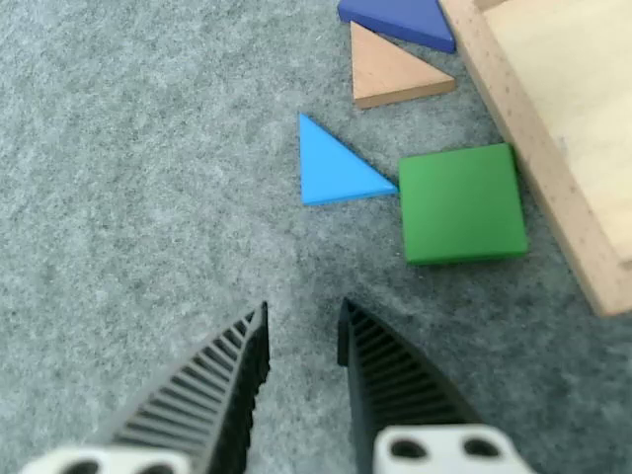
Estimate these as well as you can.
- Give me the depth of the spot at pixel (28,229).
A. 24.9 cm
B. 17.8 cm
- B. 17.8 cm
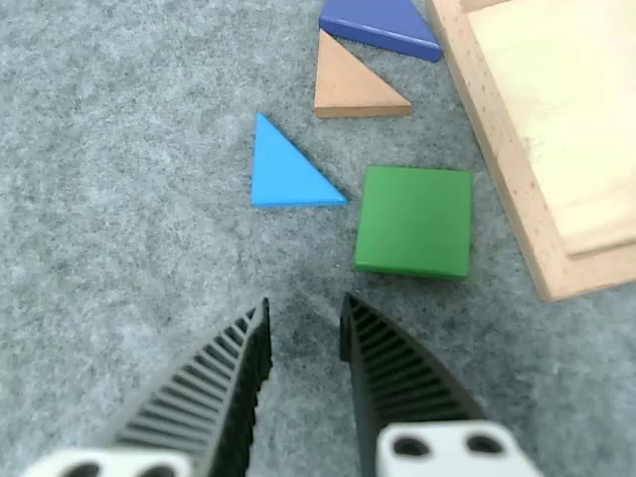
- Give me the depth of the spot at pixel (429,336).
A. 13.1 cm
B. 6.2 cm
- A. 13.1 cm
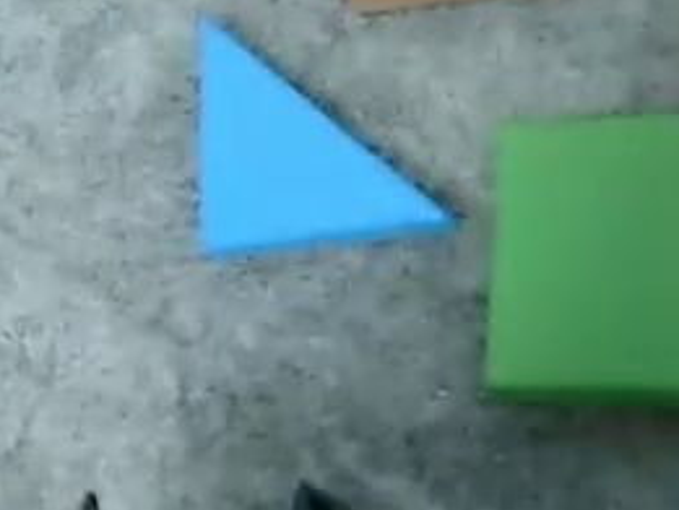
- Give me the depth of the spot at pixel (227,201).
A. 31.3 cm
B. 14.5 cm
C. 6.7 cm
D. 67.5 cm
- B. 14.5 cm
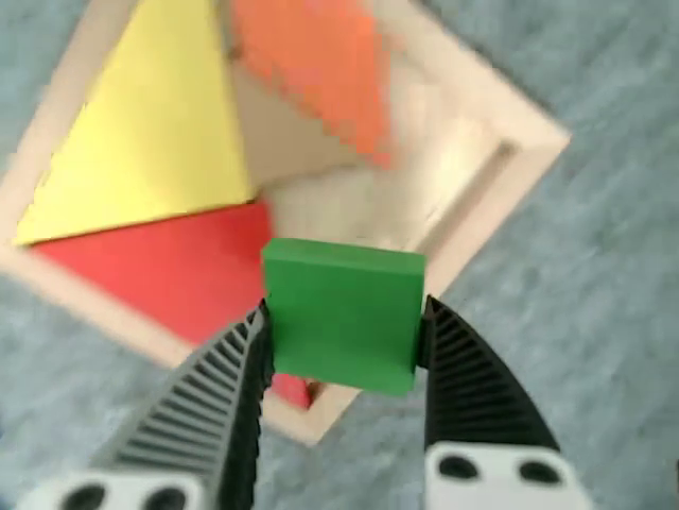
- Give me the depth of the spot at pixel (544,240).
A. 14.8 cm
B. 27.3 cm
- A. 14.8 cm
